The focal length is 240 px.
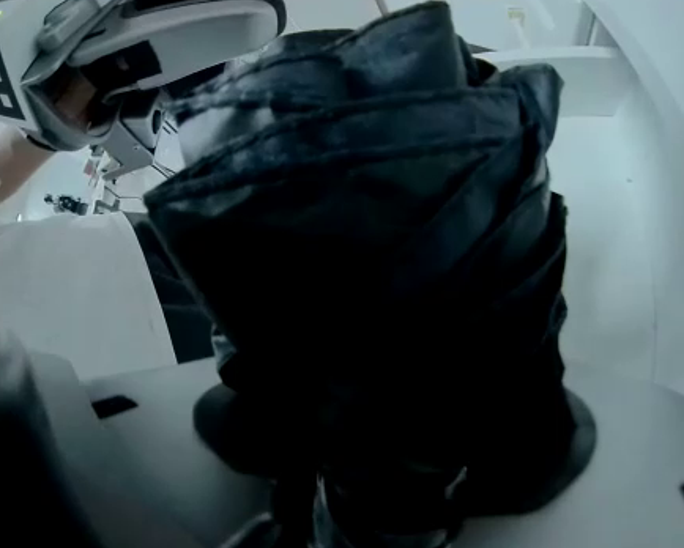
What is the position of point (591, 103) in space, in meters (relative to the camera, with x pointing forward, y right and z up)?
(0.107, 0.230, 0.153)

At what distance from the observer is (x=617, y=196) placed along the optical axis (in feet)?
0.38

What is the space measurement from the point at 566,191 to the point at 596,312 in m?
0.11

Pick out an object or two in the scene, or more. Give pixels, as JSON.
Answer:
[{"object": "folded black umbrella", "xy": [361, 219]}]

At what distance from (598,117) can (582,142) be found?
4.1 centimetres

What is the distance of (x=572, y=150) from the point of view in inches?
5.43

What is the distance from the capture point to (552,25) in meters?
0.10

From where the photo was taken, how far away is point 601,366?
12.3cm

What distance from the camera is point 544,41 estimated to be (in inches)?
5.07

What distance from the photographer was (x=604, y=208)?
12.4cm

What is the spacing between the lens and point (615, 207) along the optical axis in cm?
11.7

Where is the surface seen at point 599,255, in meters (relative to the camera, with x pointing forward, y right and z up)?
(0.129, 0.213, 0.004)

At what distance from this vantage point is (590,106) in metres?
0.11
